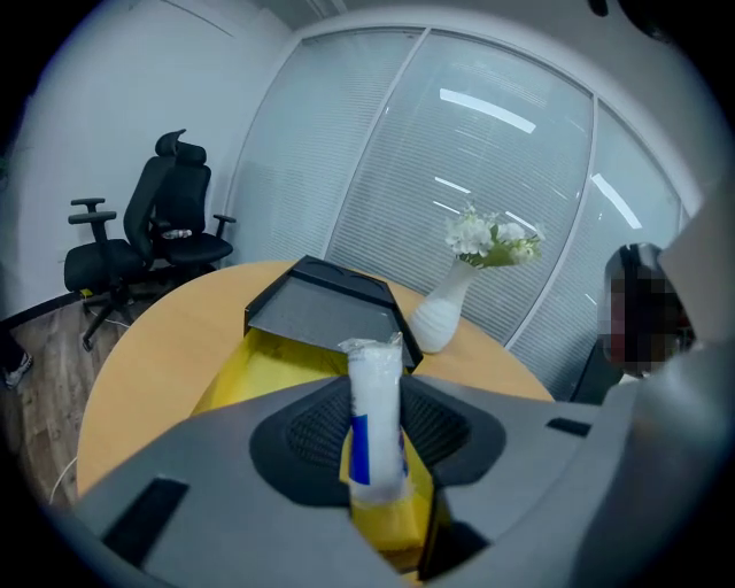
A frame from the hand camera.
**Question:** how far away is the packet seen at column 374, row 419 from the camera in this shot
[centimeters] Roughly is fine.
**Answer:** 9

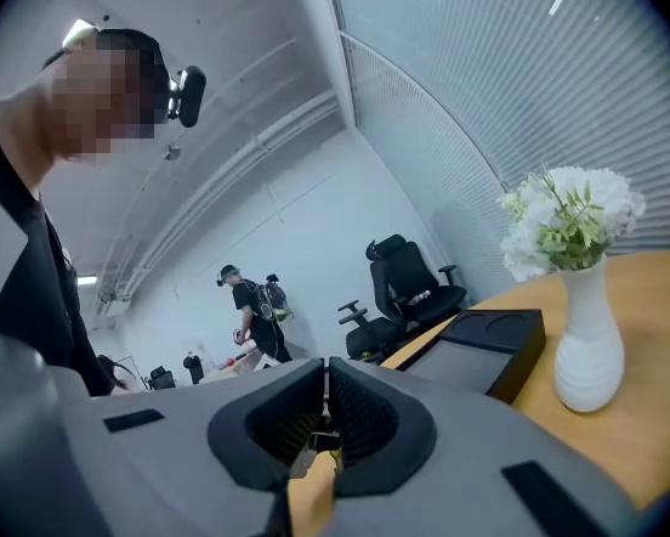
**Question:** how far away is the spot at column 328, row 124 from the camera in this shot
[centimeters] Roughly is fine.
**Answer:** 209

